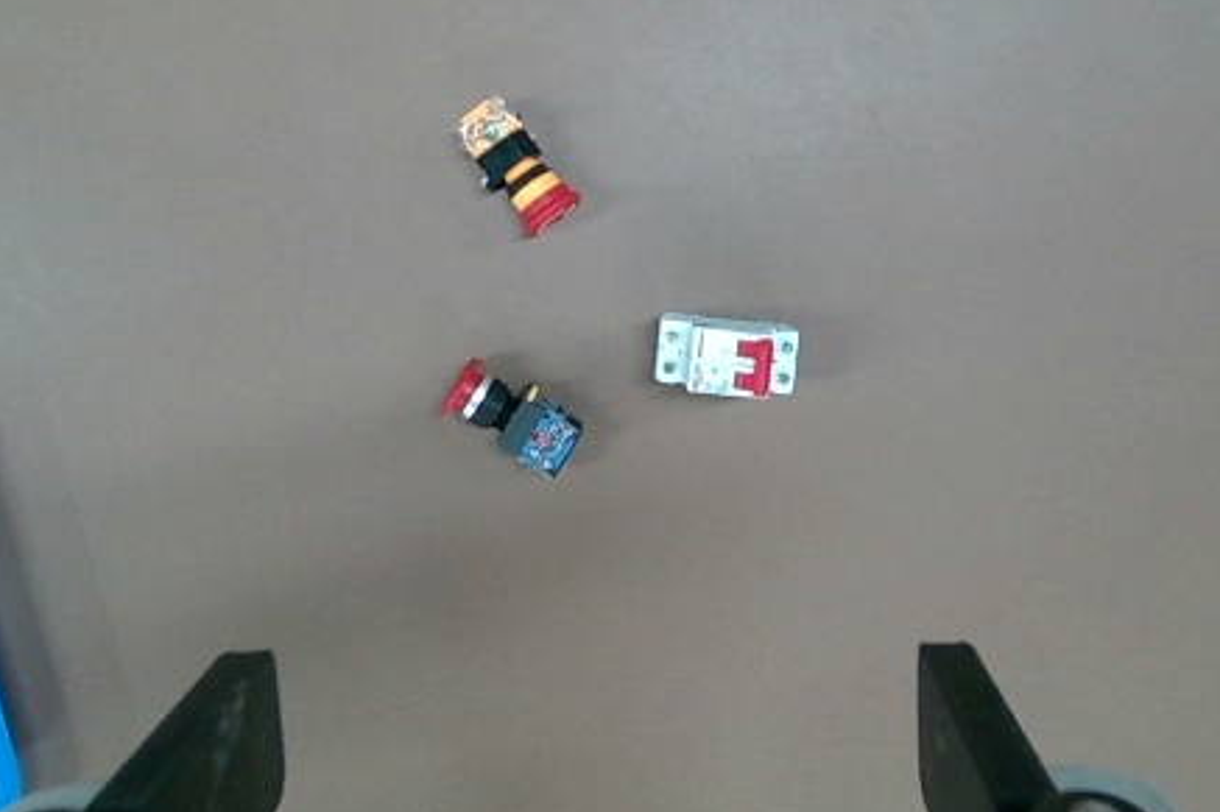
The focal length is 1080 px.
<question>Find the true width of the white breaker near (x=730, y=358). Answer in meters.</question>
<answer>Approximately 0.042 meters</answer>
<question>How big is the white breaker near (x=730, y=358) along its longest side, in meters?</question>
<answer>Approximately 0.079 meters</answer>
